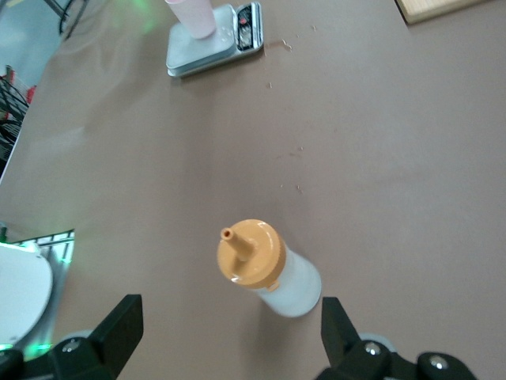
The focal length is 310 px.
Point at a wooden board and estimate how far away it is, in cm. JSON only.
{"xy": [419, 12], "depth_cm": 47.3}
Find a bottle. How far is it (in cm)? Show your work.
Position in the image: (255, 259)
Edges: (252, 291), (285, 244)
Apparent size = sqrt((285 - 252)**2 + (291 - 244)**2) = 57 px
Real size ~ 4.4 cm
Depth = focal length * real size / apparent size = 310 * 4.4 / 57 = 23.9 cm
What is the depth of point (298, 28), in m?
0.576
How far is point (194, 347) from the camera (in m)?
0.377
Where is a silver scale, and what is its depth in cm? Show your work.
Position in the image: (236, 39)
Edges: (168, 52), (262, 22)
Apparent size = sqrt((262 - 168)**2 + (52 - 22)**2) = 99 px
Real size ~ 19.7 cm
Depth = focal length * real size / apparent size = 310 * 19.7 / 99 = 61.7 cm
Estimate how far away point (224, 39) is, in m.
0.575
